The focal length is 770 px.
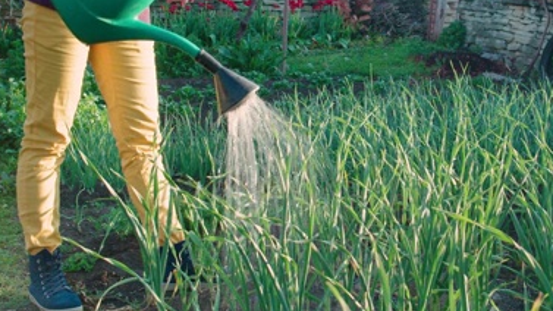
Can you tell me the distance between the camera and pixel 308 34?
9.50 meters

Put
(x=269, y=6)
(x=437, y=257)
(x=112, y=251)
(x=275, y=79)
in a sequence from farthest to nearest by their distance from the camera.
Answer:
(x=269, y=6) → (x=275, y=79) → (x=112, y=251) → (x=437, y=257)

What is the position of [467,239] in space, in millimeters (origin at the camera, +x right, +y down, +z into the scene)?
(437, 194, 1738)

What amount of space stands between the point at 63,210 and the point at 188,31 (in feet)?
16.3

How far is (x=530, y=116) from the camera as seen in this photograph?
3.29 metres

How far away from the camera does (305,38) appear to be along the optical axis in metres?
9.45

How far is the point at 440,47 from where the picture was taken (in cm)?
862

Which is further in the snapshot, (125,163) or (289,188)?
(125,163)

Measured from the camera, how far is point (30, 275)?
2300 millimetres

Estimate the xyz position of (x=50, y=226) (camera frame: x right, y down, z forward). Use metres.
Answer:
(-0.62, 0.20, 2.18)

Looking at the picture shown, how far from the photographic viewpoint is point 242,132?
89.5 inches

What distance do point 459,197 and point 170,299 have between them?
895 millimetres

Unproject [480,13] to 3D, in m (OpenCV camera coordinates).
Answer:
(2.21, -1.54, 8.20)

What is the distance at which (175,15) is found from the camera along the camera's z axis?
8.52 meters

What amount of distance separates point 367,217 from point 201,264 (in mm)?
493

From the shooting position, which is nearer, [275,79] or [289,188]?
[289,188]

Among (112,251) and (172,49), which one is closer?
(112,251)

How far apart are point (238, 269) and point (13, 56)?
4.89 m

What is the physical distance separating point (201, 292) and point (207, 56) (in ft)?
2.38

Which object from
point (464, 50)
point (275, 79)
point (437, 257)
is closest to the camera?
point (437, 257)

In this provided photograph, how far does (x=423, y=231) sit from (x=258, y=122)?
0.76 m

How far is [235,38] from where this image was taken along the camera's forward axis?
788 centimetres

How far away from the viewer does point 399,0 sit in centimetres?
1082
